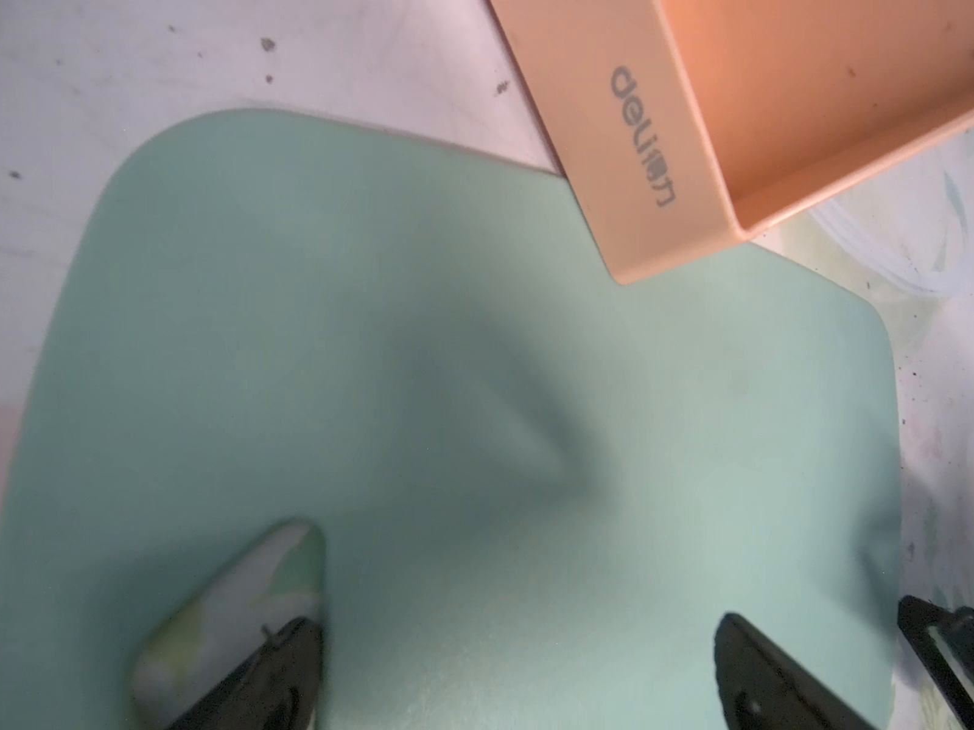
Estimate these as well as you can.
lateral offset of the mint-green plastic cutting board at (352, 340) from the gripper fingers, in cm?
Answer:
My estimate is 4.0 cm to the left.
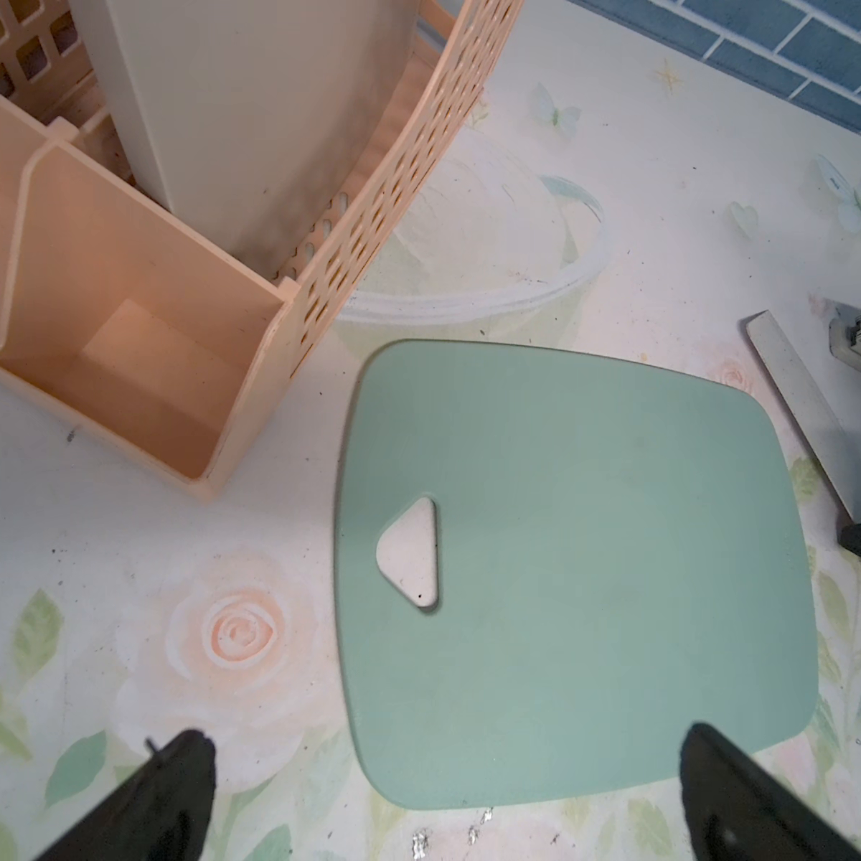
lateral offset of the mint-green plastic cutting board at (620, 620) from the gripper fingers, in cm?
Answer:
My estimate is 10.5 cm to the right.
